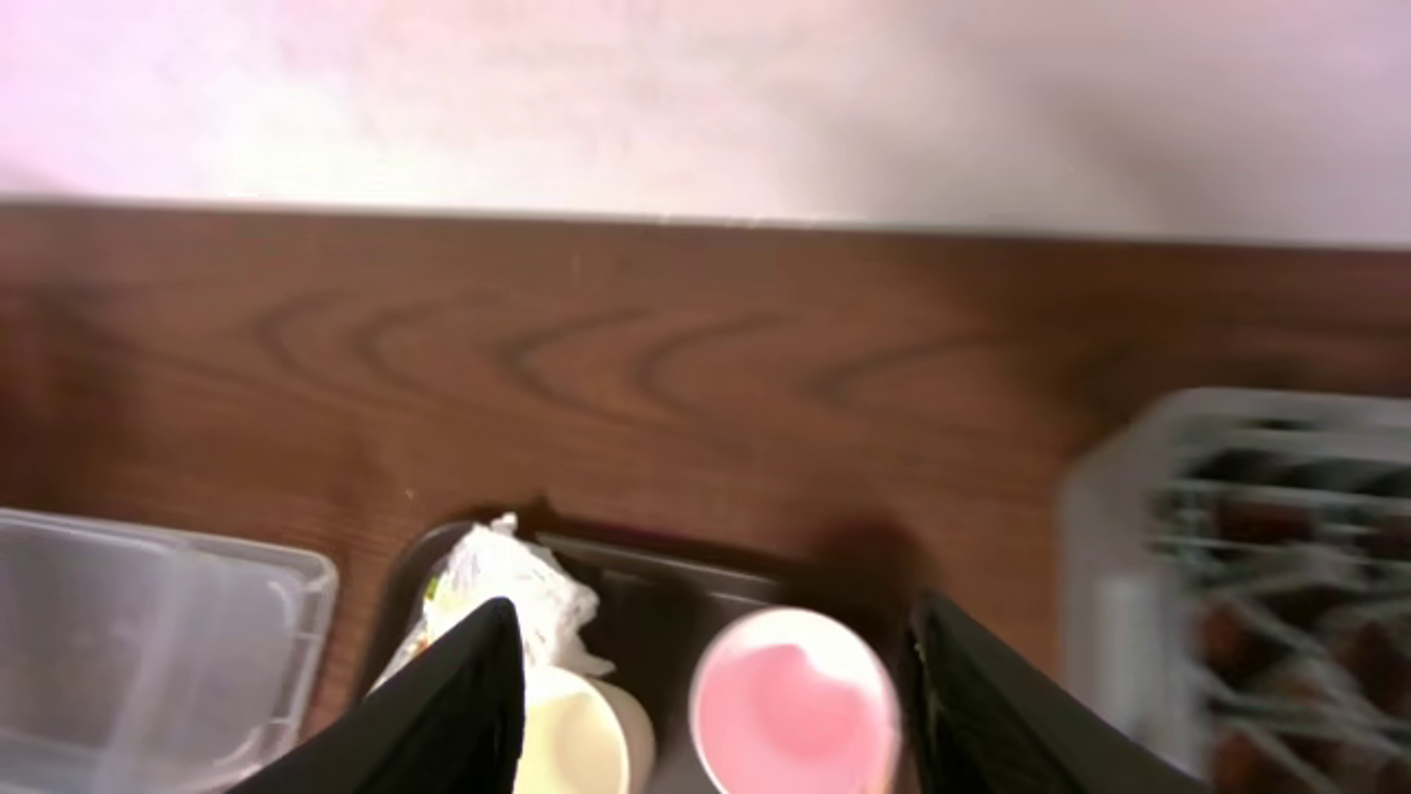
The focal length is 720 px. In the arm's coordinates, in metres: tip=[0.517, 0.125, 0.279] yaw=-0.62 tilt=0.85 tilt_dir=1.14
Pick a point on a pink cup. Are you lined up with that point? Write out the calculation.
Pink cup: at (796, 724)
Where the gripper would land, going straight down: (811, 684)
Offset right in the picture ≈ -0.007 m
Offset up in the picture ≈ -0.015 m
Picture right, in the arm's axes = (cos(yaw), sin(yaw)) = (cos(-0.62), sin(-0.62)) = (0.814, -0.581)
Picture up, in the arm's axes = (-sin(yaw), cos(yaw)) = (0.581, 0.814)
Move = offset right × picture right + offset up × picture up = -0.007 × (0.814, -0.581) + (-0.015) × (0.581, 0.814) = (-0.014, -0.008) m
New position = tip + move = (0.517, 0.125) + (-0.014, -0.008) = (0.503, 0.117) m
Distance to move = √((-0.014)² + (-0.008)²) = 0.016 m
Lined up (within 0.02 m)? 0.016 < 0.02, so yes
